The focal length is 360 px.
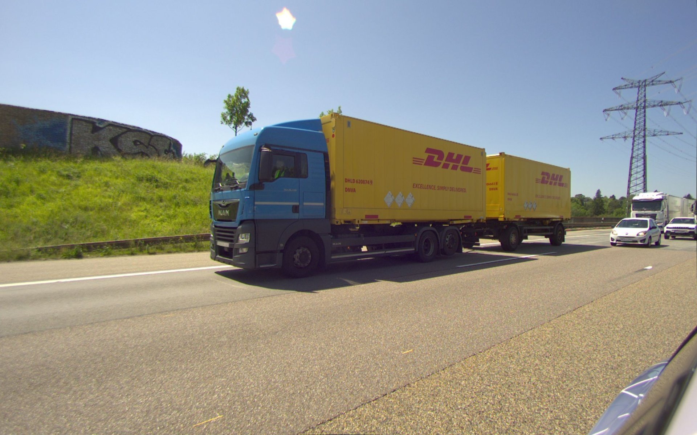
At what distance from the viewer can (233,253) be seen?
28.6 feet

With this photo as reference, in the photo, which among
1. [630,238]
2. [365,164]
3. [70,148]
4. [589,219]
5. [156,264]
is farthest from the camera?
[589,219]

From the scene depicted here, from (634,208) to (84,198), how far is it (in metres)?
44.0

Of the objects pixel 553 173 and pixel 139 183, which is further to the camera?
pixel 139 183

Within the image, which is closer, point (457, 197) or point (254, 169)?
point (254, 169)

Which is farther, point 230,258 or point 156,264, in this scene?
point 156,264

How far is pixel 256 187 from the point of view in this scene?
7.77m

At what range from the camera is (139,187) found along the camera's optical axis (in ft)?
61.3

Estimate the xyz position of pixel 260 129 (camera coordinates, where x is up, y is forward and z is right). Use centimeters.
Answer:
(180, 810, -188)

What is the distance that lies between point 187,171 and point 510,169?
1768cm

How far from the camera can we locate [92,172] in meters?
18.4

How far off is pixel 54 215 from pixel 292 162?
41.5ft

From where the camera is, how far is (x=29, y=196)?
15.6 m

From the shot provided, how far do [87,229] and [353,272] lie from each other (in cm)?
1232

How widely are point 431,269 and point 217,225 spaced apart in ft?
18.9

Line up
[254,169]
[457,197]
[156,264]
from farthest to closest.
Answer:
[457,197]
[156,264]
[254,169]

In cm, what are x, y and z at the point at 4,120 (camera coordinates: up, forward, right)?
(449, 1816, -1707)

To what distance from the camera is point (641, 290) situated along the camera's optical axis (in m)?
7.19

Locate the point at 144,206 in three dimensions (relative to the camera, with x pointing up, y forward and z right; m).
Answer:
(0.35, 17.51, -9.70)

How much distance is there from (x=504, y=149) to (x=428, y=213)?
5672 millimetres

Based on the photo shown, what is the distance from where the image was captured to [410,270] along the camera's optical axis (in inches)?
376

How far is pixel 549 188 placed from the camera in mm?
17442

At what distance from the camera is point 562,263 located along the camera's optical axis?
11.4m
